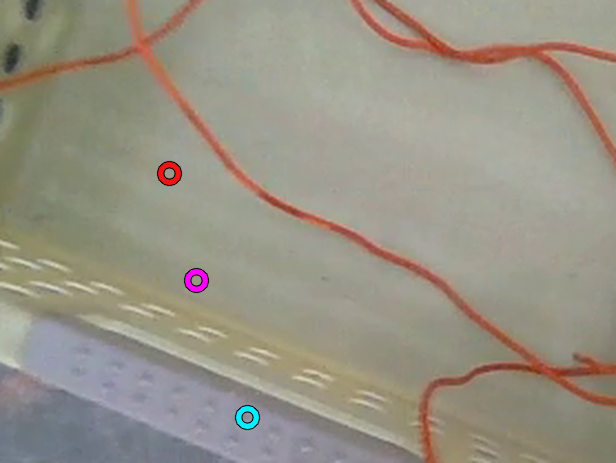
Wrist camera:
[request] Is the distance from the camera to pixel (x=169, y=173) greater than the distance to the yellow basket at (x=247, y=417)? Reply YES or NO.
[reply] YES
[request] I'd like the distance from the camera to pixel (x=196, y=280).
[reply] ~243 mm
